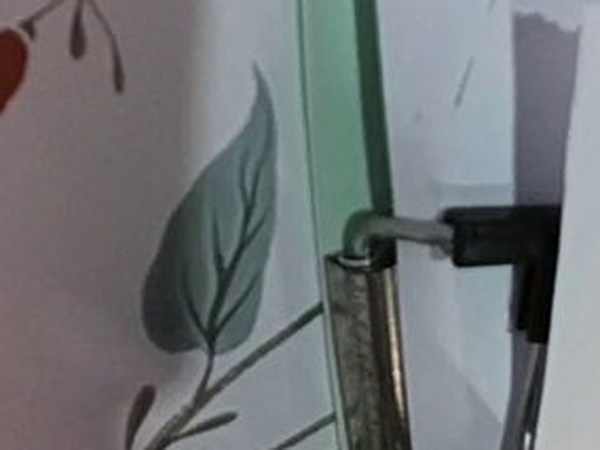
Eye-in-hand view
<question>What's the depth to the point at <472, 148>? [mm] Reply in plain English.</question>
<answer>Roughly 81 millimeters from the viewpoint.</answer>
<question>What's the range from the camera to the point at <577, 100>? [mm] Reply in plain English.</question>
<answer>The point at <577, 100> sits about 83 millimeters away.</answer>
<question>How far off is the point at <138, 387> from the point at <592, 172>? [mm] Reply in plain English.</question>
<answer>I'd say 61 millimeters.</answer>
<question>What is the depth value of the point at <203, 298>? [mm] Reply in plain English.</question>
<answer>The camera is 81 millimeters from the point at <203, 298>.</answer>
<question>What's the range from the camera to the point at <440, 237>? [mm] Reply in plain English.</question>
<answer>The point at <440, 237> sits about 81 millimeters away.</answer>
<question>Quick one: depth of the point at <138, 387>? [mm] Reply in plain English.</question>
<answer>81 millimeters or so.</answer>
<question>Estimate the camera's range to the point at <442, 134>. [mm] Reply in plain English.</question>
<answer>Somewhere near 80 millimeters.</answer>
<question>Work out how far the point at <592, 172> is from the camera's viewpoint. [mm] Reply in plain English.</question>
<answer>About 84 millimeters from the camera.</answer>
